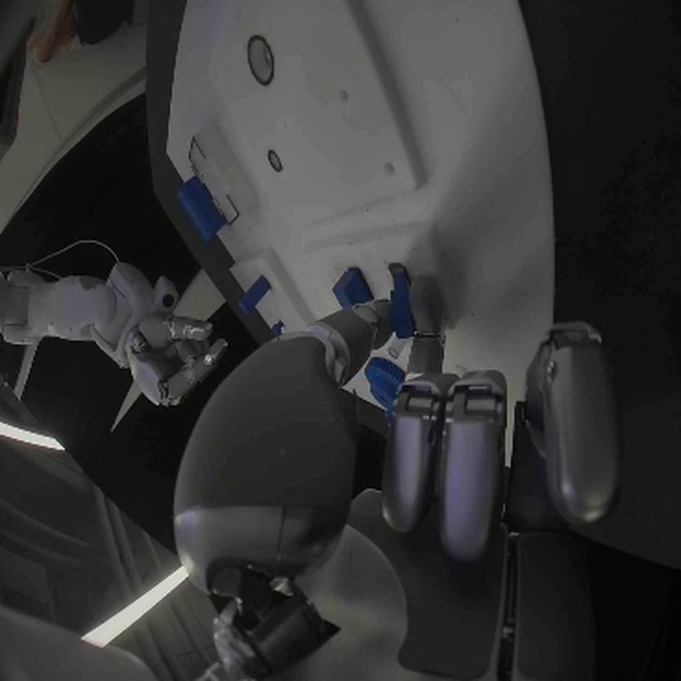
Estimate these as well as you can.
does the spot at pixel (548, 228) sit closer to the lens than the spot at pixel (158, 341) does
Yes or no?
yes
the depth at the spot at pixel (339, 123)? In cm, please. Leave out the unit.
9.8
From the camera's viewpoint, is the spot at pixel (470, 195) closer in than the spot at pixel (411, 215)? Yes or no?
yes
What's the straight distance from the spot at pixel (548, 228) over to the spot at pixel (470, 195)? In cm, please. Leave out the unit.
3.4
